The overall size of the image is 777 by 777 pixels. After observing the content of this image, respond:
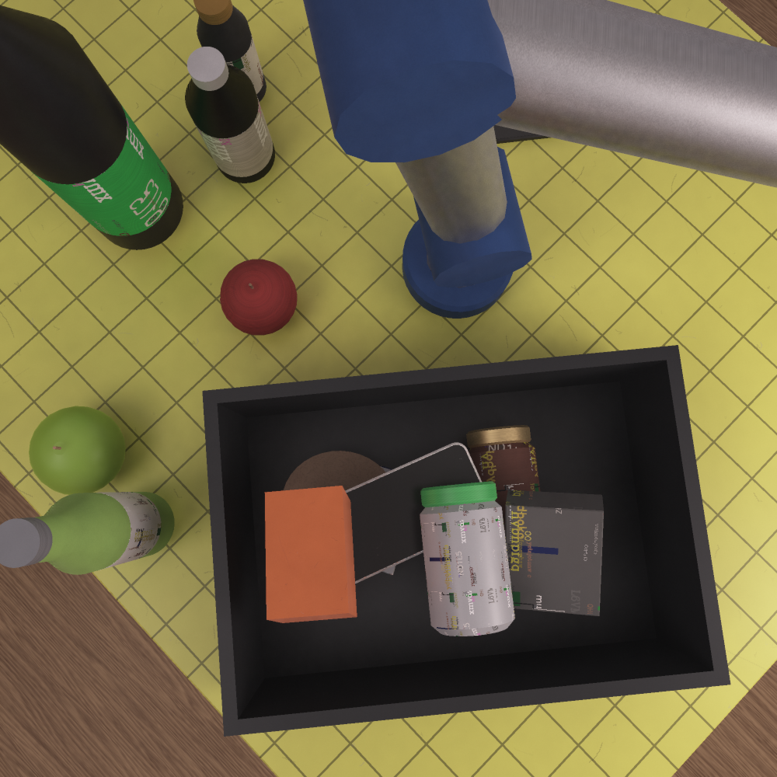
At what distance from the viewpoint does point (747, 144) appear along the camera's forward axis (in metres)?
0.34

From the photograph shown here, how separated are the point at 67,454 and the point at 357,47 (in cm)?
45.9

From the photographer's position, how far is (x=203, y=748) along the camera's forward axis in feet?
4.43

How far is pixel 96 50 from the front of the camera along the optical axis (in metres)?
0.74

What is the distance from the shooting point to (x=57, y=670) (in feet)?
4.49

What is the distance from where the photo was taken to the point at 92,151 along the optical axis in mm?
529

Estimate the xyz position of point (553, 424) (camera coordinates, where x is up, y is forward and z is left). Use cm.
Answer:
(-3.4, 68.3, -15.7)

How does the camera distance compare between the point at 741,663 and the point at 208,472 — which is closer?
the point at 208,472

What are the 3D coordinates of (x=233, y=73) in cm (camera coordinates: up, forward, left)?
(26.0, 59.4, 12.8)

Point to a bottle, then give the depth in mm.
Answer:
(228,116), 603 mm

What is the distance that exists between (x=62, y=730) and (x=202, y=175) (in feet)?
3.77

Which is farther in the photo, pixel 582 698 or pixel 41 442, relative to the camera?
pixel 41 442

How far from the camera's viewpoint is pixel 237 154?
0.66 meters

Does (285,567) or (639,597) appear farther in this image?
(639,597)

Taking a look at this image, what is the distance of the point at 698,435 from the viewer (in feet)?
2.25

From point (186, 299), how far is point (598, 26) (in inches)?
19.41

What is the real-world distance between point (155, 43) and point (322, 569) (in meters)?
0.57

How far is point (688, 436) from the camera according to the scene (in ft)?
1.85
